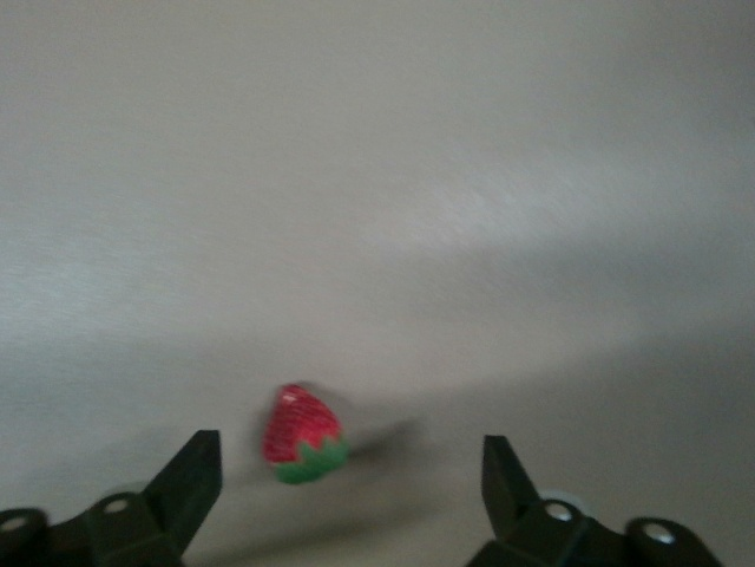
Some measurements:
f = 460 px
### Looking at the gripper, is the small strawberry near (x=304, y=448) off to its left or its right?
Left.

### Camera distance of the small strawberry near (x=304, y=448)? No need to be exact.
17cm.

